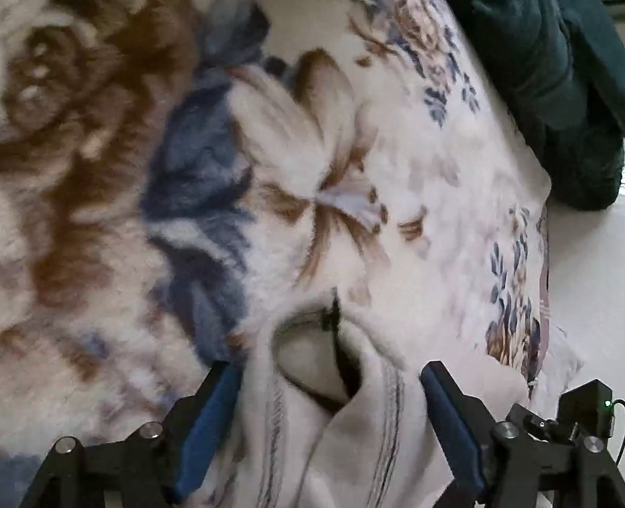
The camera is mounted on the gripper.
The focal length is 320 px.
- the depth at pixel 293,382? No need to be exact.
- 10 centimetres
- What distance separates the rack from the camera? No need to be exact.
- no rack visible
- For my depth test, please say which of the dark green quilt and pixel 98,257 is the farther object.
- the dark green quilt
